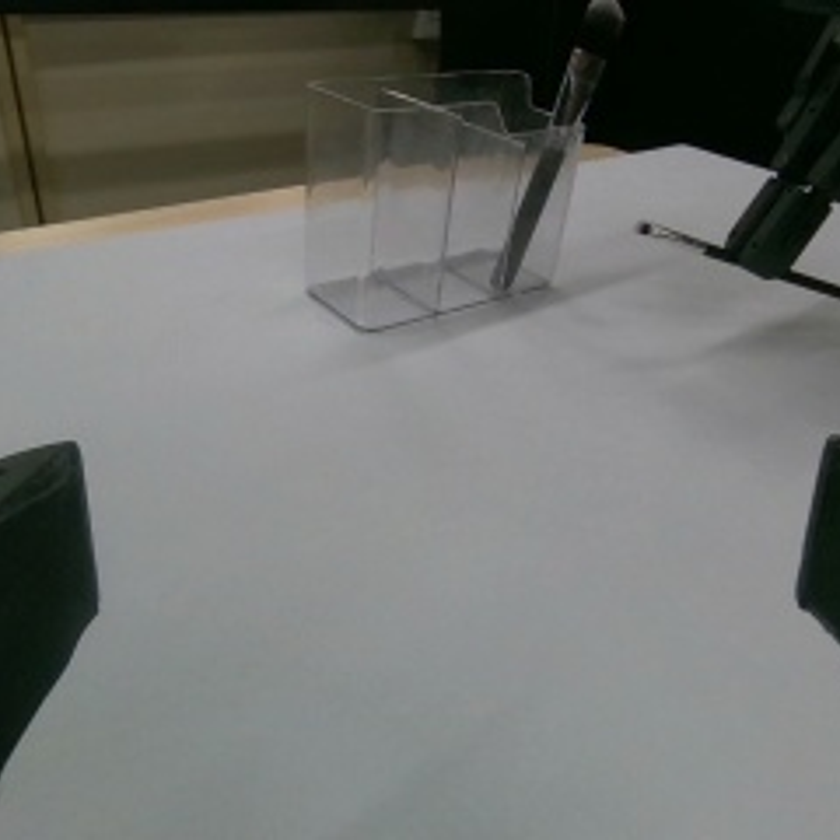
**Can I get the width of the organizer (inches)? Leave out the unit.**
5.1

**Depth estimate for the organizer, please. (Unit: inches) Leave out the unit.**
12.5

